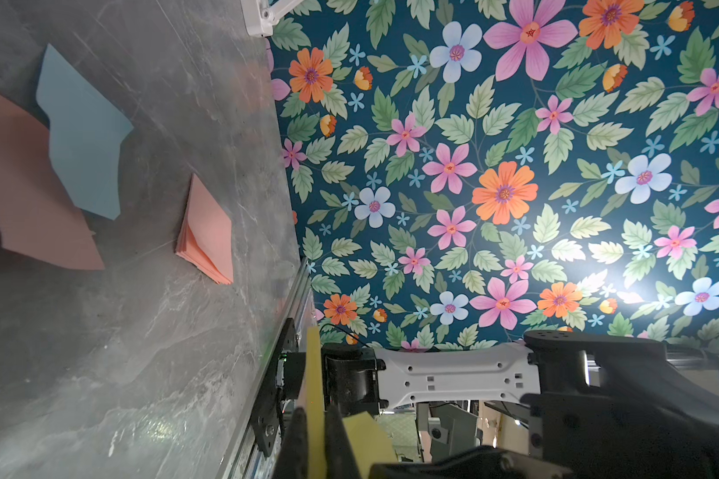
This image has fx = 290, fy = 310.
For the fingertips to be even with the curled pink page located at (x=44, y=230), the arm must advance 6.8 cm.
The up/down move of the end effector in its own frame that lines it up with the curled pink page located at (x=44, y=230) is 3.5 cm up.
